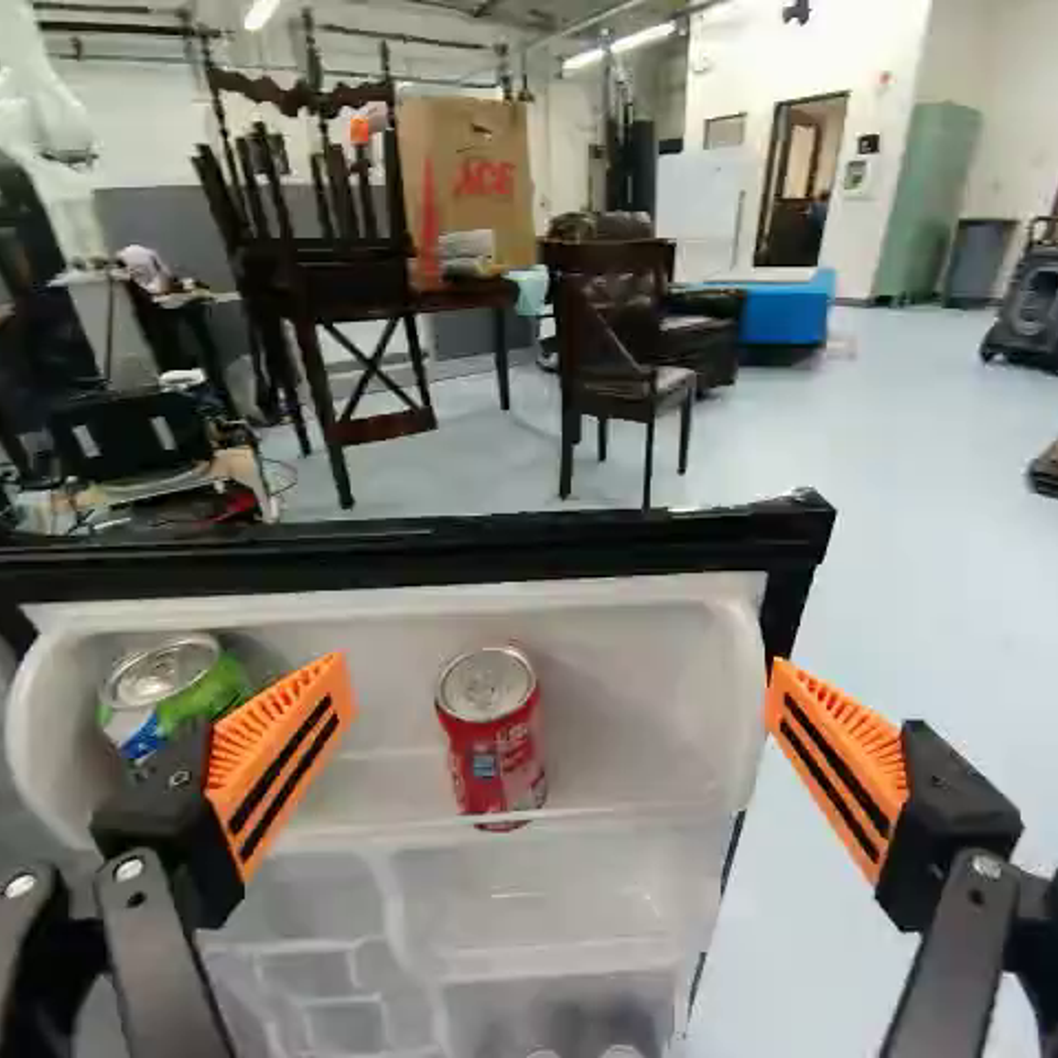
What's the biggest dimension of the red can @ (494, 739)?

That's around 9.1 cm.

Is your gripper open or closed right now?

It is open.

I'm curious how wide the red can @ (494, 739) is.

I'd estimate 5.0 cm.

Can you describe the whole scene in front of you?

An open fridge door with white shelves is right in front of my gripper, and a red can and a green and silver can sit on its top shelf. Beyond it is a cluttered room with a pale blue floor, dark wooden chairs, a brown paper ACE bag and a bright blue block-shaped object. A doorway and a tall green cabinet are visible at the back.

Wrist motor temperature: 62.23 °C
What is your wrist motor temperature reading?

62.23 °C

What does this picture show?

It shows an orange-fingered gripper over an open fridge door holding drink cans, with a room full of furniture behind it.

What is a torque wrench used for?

It is used to tighten bolts or nuts to a specific torque.

